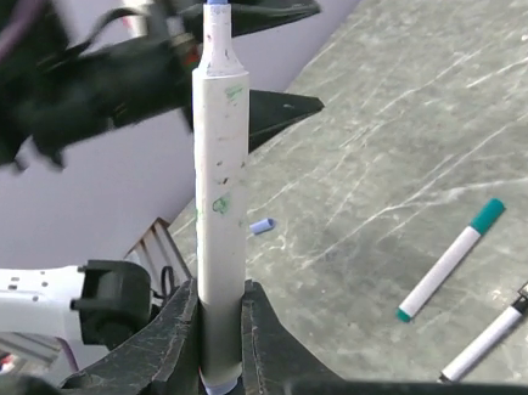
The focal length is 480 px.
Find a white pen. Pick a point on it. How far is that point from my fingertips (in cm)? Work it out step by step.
Where the fingertips would meet: at (222, 293), depth ≈ 14.9 cm
White pen: at (215, 188), depth ≈ 11.3 cm
Forward = object depth − fingertip depth = 11.3 − 14.9 = -3.6 cm
Right of the fingertips ≈ 0.0 cm
Down from the fingertips ≈ -2.9 cm
Distance = √(forward² + right² + down²) = √((-3.6)² + 0.0² + (-2.9)²) = 4.6 cm
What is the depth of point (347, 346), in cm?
41.5
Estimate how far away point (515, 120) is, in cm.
41.5
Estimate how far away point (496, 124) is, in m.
0.43
